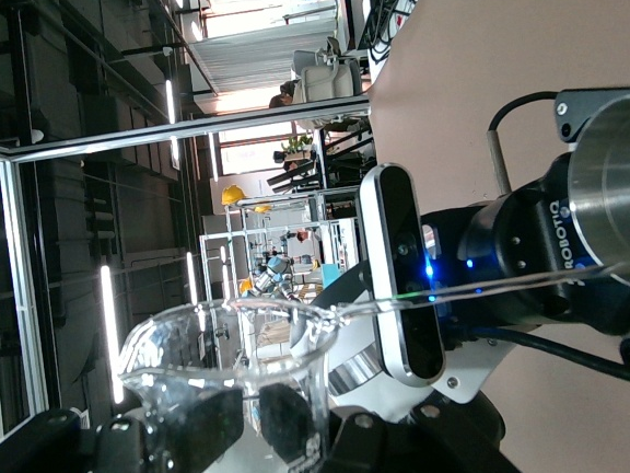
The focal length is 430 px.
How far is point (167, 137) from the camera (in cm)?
130.4
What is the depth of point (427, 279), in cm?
18.7
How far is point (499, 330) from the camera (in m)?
0.180
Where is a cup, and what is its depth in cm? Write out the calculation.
Pixel: (228, 375)
Endpoints: (135, 393), (326, 393)
Size in the image = 326 − 135 = 191 px
Real size ≈ 4.7 cm
Depth = focal length × real size / size in the image = 430 × 4.7 / 191 = 10.6 cm
